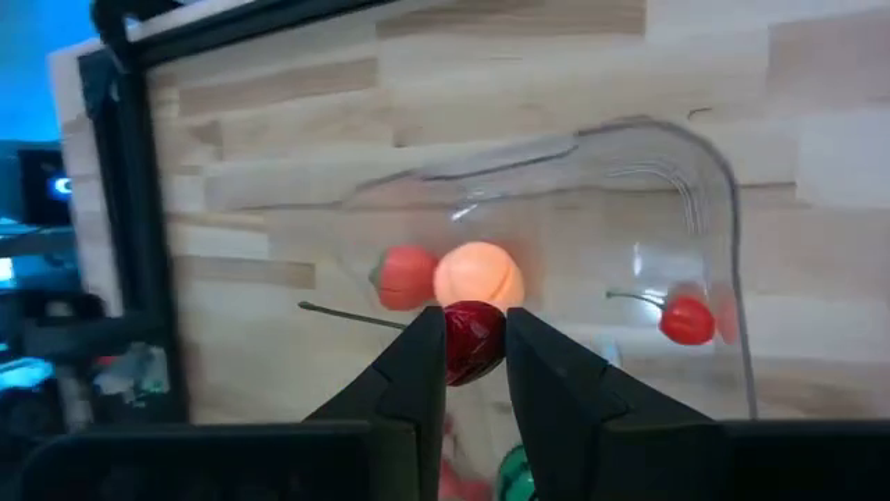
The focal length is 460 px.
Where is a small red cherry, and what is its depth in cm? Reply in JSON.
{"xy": [686, 320], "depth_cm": 23.0}
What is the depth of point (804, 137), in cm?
21.3
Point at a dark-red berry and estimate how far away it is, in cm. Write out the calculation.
Position in the image: (473, 341)
Edges: (474, 300), (477, 377)
Size in the image = √((477 - 474)² + (377 - 300)²) = 77 px
Physical size ≈ 1.8 cm
Depth = focal length × physical size / size in the image = 460 × 1.8 / 77 = 10.8 cm
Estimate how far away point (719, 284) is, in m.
0.239
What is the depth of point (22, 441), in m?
0.286
